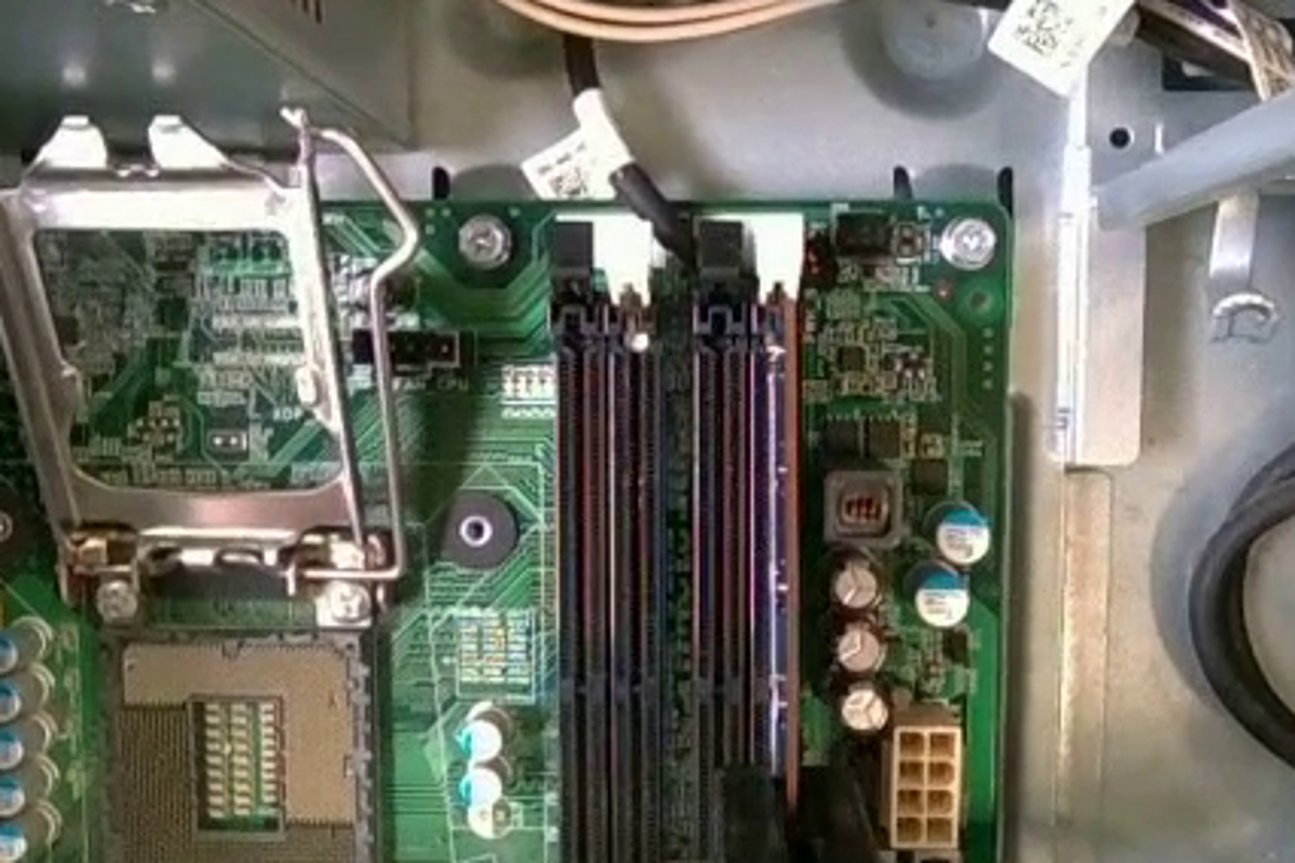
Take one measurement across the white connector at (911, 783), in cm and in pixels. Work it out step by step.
Actual size ~ 1.2 cm
Edges: (880, 783), (962, 783)
Size in the image = 962 - 880 = 82 px
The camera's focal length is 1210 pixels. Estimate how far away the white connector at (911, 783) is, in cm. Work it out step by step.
Distance = focal length * actual size / size in the image = 1210 * 1.2 / 82 = 17.7 cm
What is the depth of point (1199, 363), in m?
0.19
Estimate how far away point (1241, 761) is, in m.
0.20
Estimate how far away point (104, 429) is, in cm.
18.1
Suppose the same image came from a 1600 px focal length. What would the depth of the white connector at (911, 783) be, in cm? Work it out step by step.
Distance = focal length * actual size / size in the image = 1600 * 1.2 / 82 = 23.4 cm
